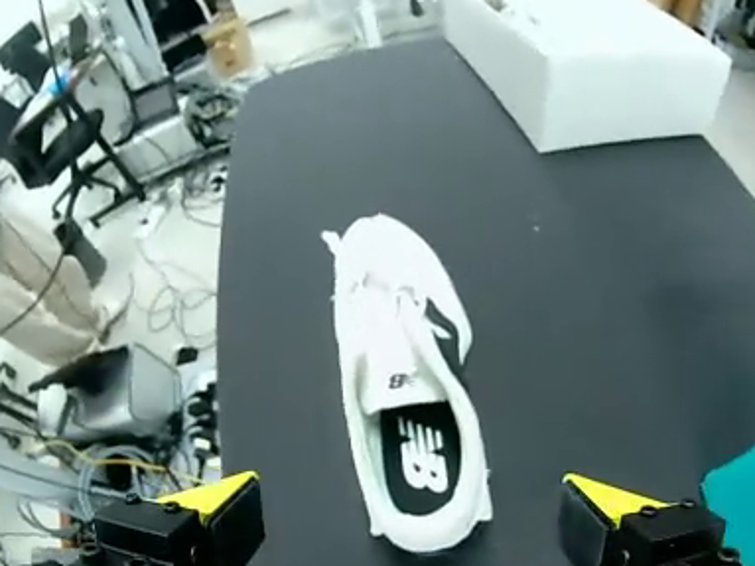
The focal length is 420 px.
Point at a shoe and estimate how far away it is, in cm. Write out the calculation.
Position in the image: (403, 332)
Edges: (341, 391), (461, 377)
Size in pixels = sqrt((461 - 341)^2 + (391 - 377)^2) = 121 px
Physical size: about 7.9 cm
Distance = focal length * physical size / size in pixels = 420 * 7.9 / 121 = 27.4 cm
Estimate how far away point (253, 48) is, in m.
2.369
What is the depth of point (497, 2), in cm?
52.5
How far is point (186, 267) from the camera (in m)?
1.454
